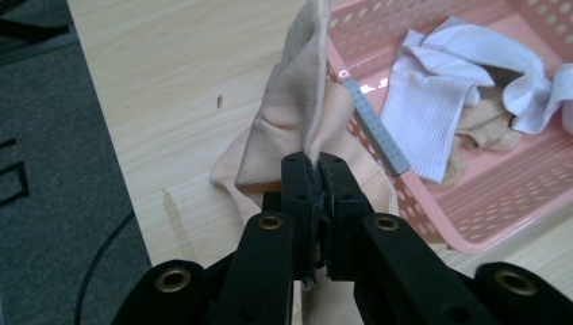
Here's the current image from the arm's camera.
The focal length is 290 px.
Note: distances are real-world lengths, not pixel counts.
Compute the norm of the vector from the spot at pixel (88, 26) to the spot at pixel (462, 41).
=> 40.6 cm
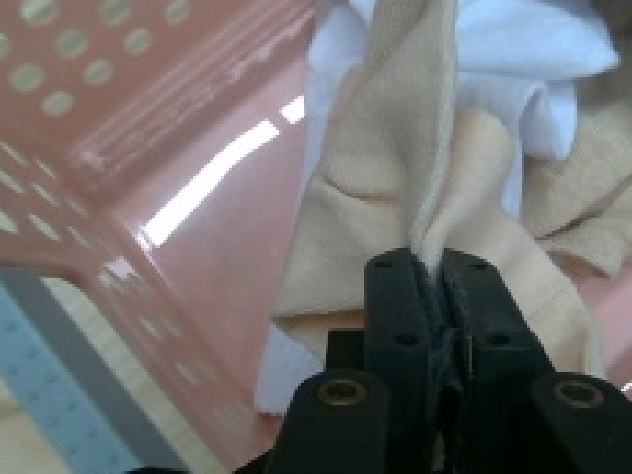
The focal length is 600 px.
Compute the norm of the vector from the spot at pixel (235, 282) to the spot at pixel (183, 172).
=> 4.0 cm
